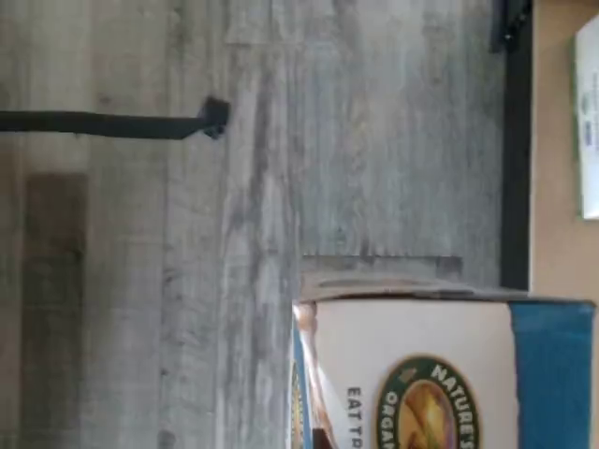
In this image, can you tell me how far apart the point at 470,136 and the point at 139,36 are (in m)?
0.29

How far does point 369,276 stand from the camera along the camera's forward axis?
1.532 feet

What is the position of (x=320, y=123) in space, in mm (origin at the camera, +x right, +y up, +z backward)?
(11, 94, -475)

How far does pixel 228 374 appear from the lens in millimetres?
468

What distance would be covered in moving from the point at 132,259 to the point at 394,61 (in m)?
0.28

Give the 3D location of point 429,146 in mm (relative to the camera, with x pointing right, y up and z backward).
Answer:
(101, 74, -470)

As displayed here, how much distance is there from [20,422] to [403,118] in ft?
1.35

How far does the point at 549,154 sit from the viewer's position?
386mm

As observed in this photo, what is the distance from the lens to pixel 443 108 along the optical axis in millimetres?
471

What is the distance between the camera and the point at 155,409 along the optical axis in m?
0.47

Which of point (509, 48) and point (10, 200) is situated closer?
point (509, 48)

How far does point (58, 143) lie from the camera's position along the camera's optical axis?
487 mm

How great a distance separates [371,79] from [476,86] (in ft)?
0.29

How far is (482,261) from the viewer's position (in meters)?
0.46

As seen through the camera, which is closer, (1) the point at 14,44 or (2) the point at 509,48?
(2) the point at 509,48

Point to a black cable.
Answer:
(112, 123)

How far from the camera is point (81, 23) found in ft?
1.61
